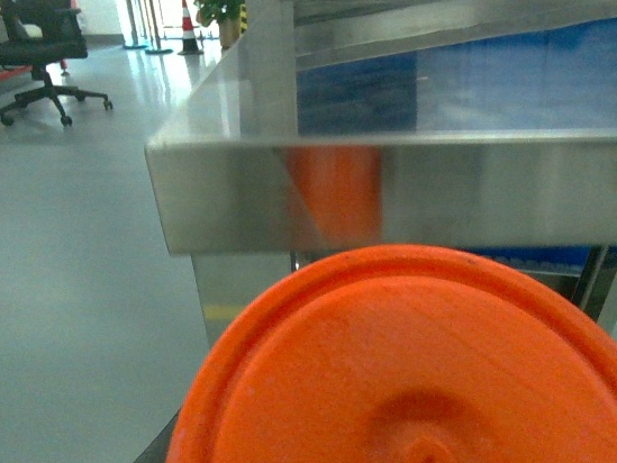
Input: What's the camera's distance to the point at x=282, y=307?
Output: About 78 millimeters.
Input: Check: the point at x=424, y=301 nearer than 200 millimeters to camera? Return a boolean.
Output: True
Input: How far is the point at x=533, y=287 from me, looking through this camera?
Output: About 74 millimeters.
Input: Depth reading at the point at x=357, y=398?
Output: About 72 millimeters.
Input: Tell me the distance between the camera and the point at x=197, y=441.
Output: About 70 millimeters.
